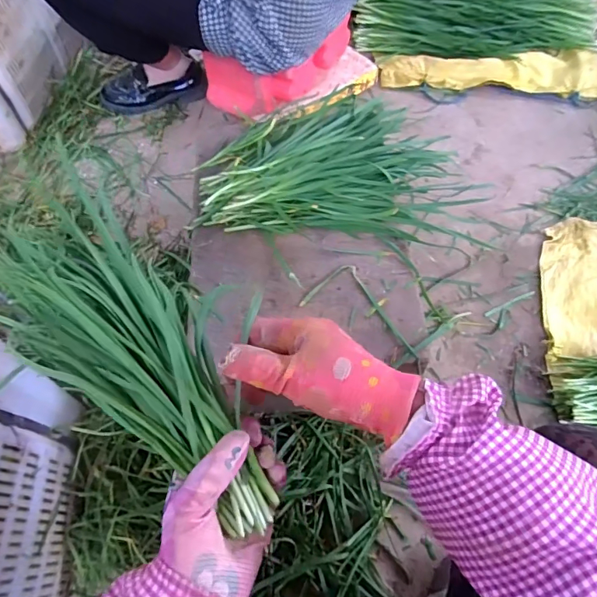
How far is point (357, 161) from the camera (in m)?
0.616
